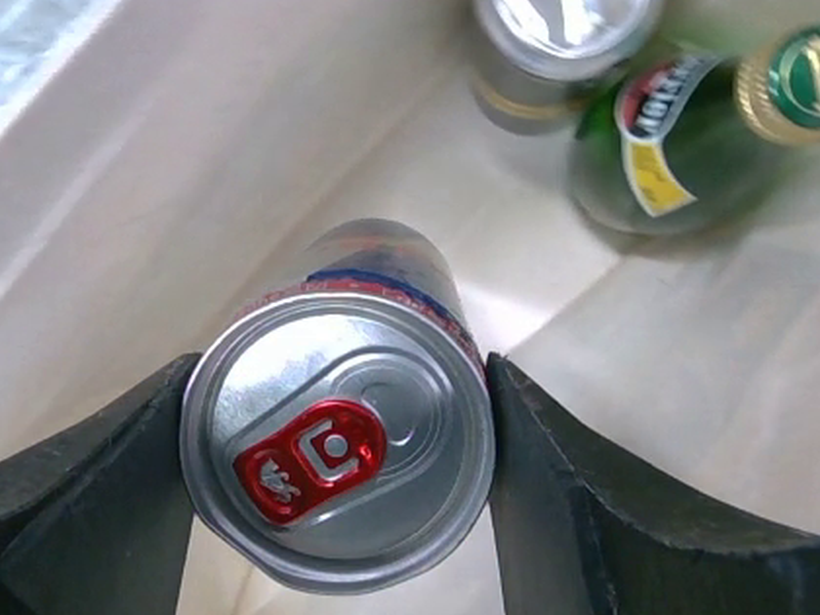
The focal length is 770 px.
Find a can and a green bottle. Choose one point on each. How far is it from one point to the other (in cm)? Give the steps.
Can: at (340, 424), depth ~ 12.2 cm
Green bottle: at (688, 141), depth ~ 23.5 cm
Offset in the image plane ~ 12.2 cm
Depth offset = 23.5 - 12.2 = 11.3 cm
Straight-line distance = sqrt(offset in the image plane**2 + depth offset**2) = sqrt(12.2**2 + 11.3**2) = 16.6 cm
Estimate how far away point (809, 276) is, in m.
0.216
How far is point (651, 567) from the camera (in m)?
0.057
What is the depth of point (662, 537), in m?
0.063
